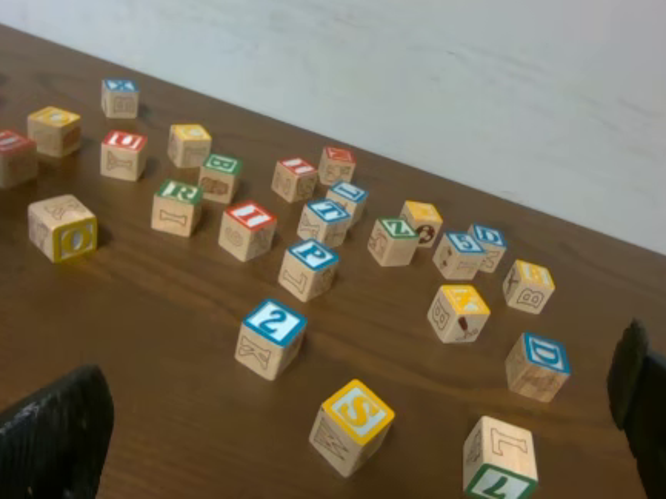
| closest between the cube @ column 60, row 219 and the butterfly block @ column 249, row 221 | The cube. |
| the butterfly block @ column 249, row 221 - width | 38 millimetres. |
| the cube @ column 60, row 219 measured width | 44 millimetres. |
